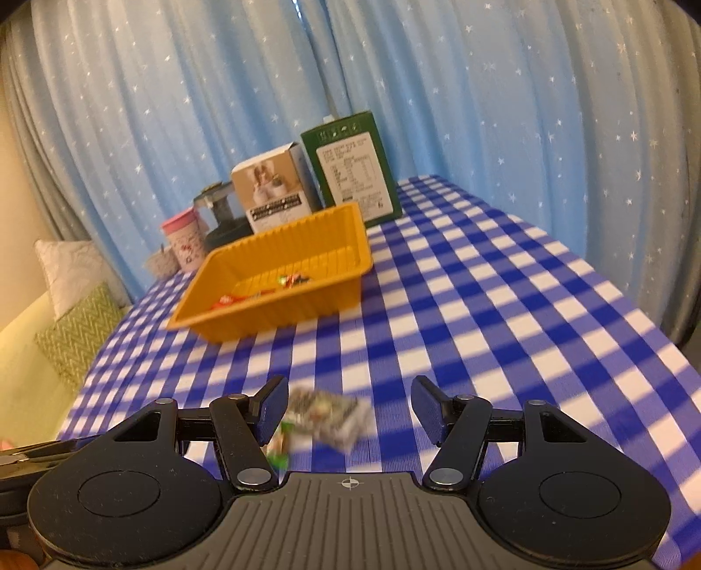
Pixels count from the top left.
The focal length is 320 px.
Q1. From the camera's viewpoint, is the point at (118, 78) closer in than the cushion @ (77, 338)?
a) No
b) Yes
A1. b)

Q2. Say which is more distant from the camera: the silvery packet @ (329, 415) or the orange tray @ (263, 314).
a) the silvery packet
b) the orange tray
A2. b)

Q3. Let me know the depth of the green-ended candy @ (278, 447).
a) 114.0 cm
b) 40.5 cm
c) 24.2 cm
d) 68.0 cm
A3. c)

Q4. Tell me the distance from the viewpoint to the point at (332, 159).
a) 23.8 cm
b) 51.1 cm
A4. b)

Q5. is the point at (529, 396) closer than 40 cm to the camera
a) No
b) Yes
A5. b)

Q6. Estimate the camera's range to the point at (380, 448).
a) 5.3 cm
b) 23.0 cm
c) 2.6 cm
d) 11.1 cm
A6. b)

